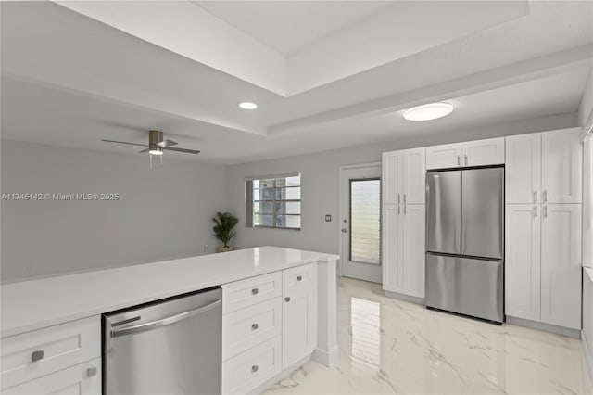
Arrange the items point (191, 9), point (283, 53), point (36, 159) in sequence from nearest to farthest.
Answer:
point (191, 9)
point (283, 53)
point (36, 159)

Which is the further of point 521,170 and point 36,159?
point 36,159

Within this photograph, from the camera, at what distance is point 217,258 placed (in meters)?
2.42

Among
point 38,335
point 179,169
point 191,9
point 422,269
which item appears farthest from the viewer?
point 179,169

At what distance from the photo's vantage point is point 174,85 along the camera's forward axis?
2652mm

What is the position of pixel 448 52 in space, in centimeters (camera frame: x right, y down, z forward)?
(107, -102, 207)

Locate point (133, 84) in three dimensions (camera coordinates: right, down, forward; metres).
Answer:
(-1.48, -1.02, 2.68)

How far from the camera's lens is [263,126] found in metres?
4.27

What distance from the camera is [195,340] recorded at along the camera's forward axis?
1.63 metres

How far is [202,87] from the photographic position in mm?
2689

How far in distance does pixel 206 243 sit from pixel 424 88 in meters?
6.17

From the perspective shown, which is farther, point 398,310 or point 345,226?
point 345,226

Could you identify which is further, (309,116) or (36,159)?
(36,159)

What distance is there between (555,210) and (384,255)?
2012 mm

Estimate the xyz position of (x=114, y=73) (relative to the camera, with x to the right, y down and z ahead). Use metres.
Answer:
(-1.50, -1.02, 2.43)

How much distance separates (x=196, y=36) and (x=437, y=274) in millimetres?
3636

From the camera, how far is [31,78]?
2.31 m

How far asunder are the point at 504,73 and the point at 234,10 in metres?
2.13

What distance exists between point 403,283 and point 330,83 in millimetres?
2902

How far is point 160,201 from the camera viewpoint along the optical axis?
6.55m

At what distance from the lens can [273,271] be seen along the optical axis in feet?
6.84

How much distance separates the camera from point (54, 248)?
5152mm

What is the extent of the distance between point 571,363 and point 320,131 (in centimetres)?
343
